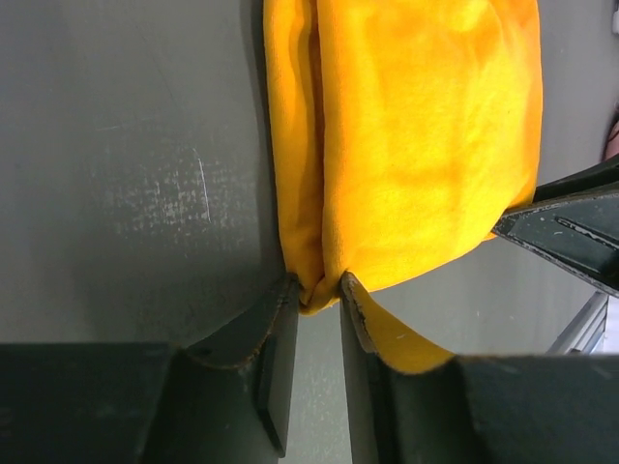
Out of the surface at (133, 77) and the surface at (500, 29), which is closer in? Going with the surface at (133, 77).
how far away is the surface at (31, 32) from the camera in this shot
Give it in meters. The camera is 0.089 metres from the surface at (31, 32).
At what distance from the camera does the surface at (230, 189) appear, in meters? The camera is 0.130 metres from the surface at (230, 189).
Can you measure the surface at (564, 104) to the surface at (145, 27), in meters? ~0.395 metres
